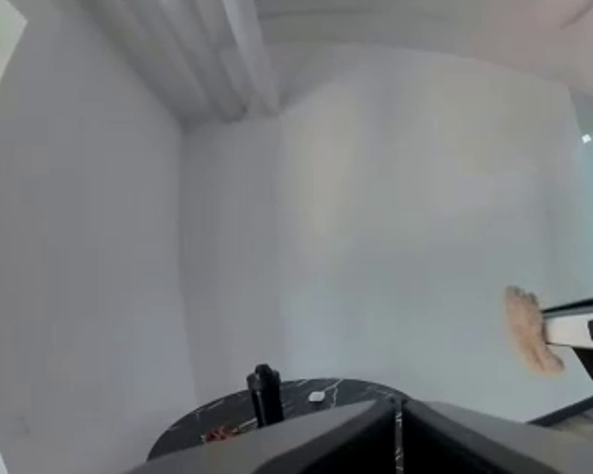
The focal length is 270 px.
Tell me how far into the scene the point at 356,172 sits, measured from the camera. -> From the lens, the point at 356,172 is about 127.9 centimeters away.
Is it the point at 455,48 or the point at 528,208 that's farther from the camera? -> Between the point at 528,208 and the point at 455,48, the one that lies farther from the camera is the point at 455,48.
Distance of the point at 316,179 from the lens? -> Measured from the camera, the point at 316,179 is 130.5 centimeters away.
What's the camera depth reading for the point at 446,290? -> Measured from the camera, the point at 446,290 is 114.6 centimeters away.
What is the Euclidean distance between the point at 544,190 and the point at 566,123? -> The Euclidean distance from the point at 544,190 to the point at 566,123 measures 55.7 centimeters.
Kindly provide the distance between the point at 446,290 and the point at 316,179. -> The point at 316,179 lies at a distance from the point at 446,290 of about 81.6 centimeters.
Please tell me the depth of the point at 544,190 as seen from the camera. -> The depth at the point at 544,190 is 110.5 centimeters.
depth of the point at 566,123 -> In this image, the depth of the point at 566,123 is roughly 111.9 centimeters.
